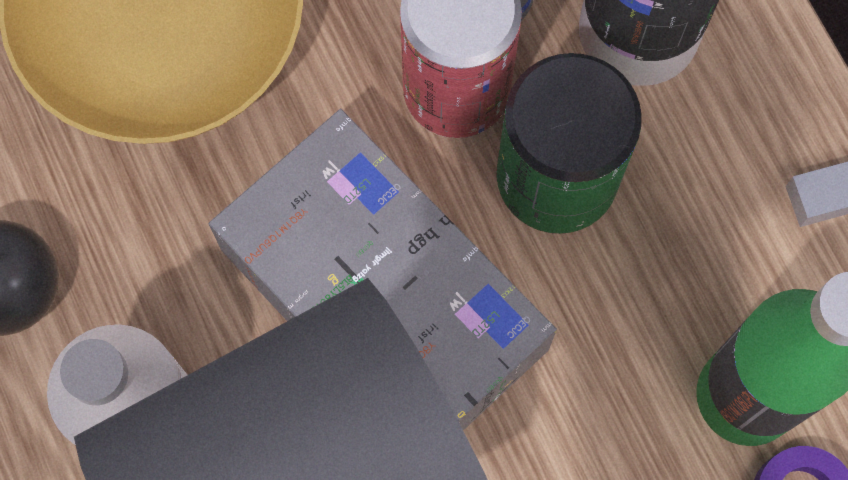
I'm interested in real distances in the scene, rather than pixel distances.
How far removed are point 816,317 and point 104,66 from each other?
47.8 centimetres

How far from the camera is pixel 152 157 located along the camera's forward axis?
939 mm

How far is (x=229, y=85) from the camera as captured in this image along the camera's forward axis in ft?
3.083

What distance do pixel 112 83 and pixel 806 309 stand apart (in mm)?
457

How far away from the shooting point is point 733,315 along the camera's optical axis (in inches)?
35.92

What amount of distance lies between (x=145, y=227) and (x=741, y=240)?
0.358 m

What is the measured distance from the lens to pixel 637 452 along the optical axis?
89.1cm

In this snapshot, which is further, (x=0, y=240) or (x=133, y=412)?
(x=0, y=240)

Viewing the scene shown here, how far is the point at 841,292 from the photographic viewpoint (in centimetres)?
67.9

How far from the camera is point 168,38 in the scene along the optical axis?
95.6 cm

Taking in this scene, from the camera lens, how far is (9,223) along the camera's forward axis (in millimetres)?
876

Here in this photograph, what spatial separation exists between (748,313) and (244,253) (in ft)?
0.982

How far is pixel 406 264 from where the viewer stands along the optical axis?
0.858 m

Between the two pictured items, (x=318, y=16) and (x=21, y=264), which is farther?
(x=318, y=16)

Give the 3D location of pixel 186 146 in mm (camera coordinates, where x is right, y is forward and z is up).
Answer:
(-145, 941, 57)

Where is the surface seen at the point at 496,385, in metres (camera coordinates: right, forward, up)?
(0.040, 0.840, -0.079)

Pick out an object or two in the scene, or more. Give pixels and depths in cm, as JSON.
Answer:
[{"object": "can", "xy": [566, 142], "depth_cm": 82.5}]

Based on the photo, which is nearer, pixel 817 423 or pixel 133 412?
pixel 133 412
